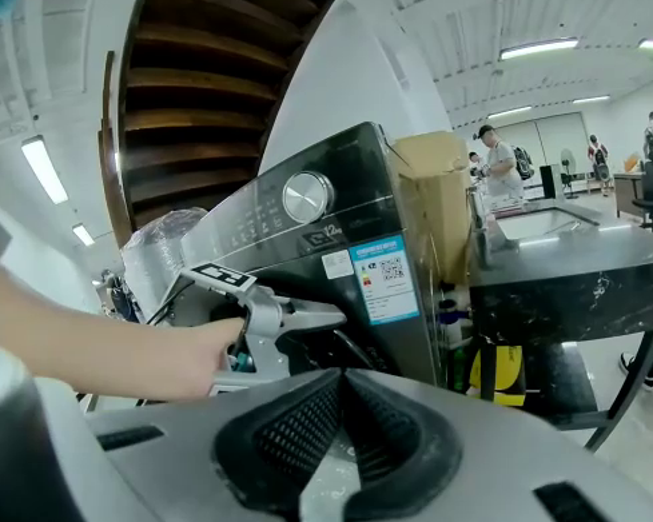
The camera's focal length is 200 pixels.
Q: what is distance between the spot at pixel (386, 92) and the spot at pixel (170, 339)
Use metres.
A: 1.618
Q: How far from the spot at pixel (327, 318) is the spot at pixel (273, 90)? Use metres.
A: 2.004
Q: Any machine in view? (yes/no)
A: yes
